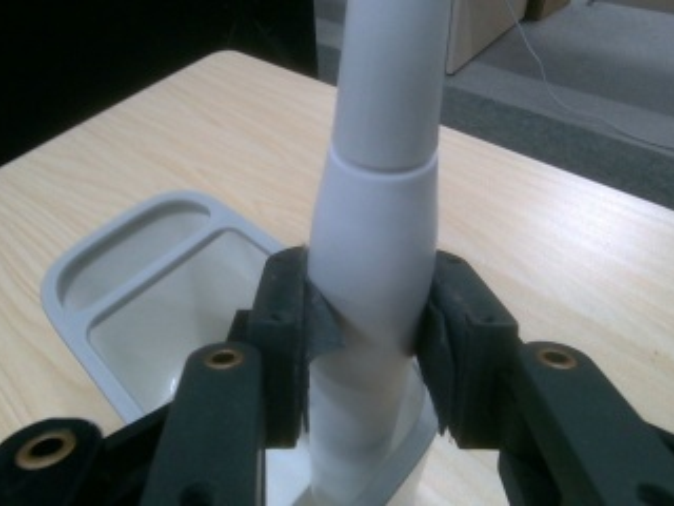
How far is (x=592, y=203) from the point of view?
12.83 inches

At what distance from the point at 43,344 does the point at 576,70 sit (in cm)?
171.6

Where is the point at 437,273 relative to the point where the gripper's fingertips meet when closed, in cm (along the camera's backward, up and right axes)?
(2.0, 0.2, 1.5)

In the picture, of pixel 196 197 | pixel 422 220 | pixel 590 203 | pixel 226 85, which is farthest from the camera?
pixel 226 85

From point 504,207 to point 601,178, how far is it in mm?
1058

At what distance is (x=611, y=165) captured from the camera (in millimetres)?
1237

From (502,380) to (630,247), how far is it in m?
0.28

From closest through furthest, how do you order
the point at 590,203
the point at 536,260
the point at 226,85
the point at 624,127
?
1. the point at 536,260
2. the point at 590,203
3. the point at 226,85
4. the point at 624,127

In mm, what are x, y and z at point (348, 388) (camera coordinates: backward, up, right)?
(-96, -28, 2)

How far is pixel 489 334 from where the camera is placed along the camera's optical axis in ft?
0.24

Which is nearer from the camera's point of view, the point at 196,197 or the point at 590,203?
the point at 196,197

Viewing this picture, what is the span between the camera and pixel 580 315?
27.0 cm

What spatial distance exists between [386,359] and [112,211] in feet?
1.09

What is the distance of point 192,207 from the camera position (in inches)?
7.57

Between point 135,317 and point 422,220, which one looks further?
point 135,317

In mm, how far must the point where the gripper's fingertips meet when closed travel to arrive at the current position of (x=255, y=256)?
83

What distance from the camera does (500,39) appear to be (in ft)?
5.59

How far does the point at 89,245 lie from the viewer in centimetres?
18.0

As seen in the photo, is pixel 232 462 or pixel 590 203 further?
pixel 590 203

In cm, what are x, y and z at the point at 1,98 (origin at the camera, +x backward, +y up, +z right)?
(-70.5, 24.8, -53.6)

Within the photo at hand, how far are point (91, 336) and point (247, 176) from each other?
24.1 cm

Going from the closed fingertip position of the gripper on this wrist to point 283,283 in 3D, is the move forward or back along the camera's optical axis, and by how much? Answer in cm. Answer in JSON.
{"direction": "back", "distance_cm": 2.8}

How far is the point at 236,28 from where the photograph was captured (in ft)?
4.01

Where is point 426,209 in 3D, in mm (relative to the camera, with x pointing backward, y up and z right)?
(-80, 8, 15)

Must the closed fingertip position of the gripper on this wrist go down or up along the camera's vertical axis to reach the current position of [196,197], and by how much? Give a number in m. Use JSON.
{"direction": "up", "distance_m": 0.030}

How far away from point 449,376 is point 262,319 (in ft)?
0.11

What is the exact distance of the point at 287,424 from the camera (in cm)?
7.3
